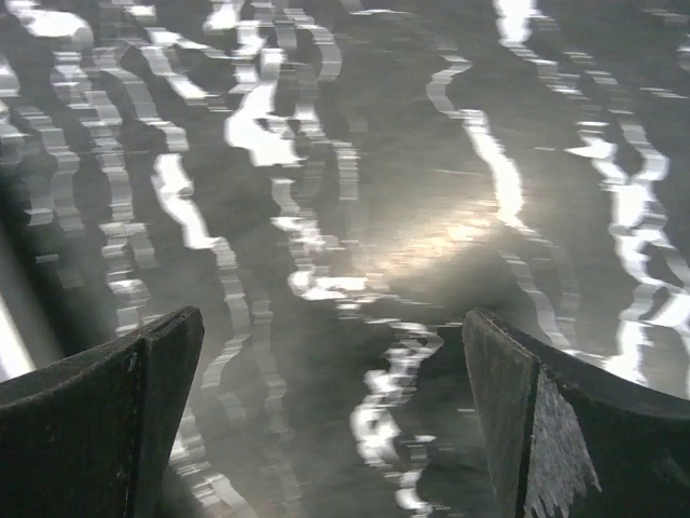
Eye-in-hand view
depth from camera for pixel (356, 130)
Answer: Around 21.3 centimetres.
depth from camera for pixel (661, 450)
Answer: Around 5.5 centimetres.
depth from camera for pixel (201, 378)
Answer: Around 23.1 centimetres.
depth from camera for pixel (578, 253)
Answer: Around 18.9 centimetres.
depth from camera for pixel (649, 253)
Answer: Around 18.3 centimetres.
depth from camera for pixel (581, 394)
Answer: Around 7.7 centimetres.
